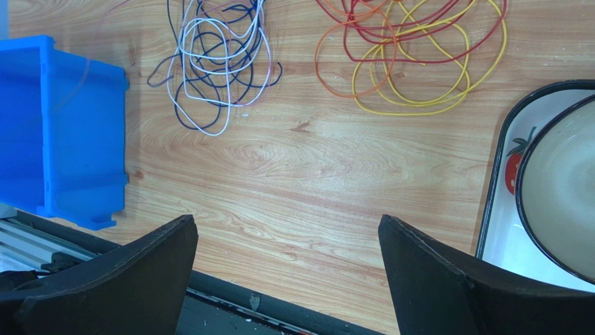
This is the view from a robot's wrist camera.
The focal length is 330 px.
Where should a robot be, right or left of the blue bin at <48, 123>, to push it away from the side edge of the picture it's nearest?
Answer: left
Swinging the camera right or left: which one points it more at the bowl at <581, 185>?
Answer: right
